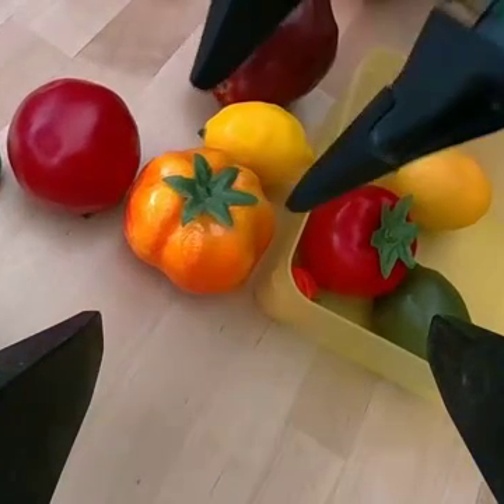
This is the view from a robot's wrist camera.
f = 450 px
If the screen darkens row by row starting at the bottom, which of the red ball-shaped fruit at pixel (73, 144) or the orange tomato at pixel (199, 223) goes dark first?
the orange tomato
After swapping the positions of the red ball-shaped fruit at pixel (73, 144) and the orange tomato at pixel (199, 223) in an editor, which side of the orange tomato at pixel (199, 223) is the red ball-shaped fruit at pixel (73, 144) on, left or right?
right
What sign is the red ball-shaped fruit at pixel (73, 144)'s horizontal offset from centre if leftward counts as positive, positive or negative?
positive
